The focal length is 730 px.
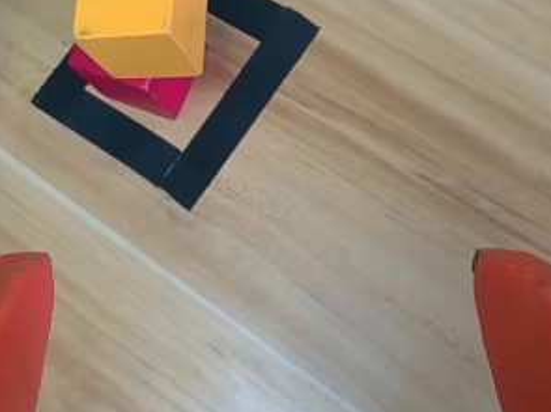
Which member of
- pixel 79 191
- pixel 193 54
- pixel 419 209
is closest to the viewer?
pixel 193 54

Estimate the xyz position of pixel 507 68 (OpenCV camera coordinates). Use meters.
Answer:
(0.098, -0.058, 0.319)

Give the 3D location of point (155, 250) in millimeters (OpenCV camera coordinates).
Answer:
(-54, 20, 328)

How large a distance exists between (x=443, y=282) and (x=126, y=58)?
0.156m

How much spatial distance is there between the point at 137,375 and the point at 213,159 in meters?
0.102

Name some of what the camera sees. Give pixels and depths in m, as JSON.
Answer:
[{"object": "taped rectangle", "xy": [245, 81], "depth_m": 0.339}]

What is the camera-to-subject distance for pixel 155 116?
34.3cm

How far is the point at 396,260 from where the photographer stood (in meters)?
0.309

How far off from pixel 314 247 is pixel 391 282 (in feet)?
0.117

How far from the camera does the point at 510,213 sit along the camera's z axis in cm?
30.5

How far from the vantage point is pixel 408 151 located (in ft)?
1.043

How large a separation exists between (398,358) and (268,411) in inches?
2.30

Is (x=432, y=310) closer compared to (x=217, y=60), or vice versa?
(x=432, y=310)

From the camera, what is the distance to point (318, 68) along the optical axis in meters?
0.334

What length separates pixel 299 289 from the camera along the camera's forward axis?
31.3 centimetres

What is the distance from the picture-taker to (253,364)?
0.309 metres

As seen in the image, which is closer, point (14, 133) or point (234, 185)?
point (234, 185)

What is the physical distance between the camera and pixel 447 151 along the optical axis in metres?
0.315
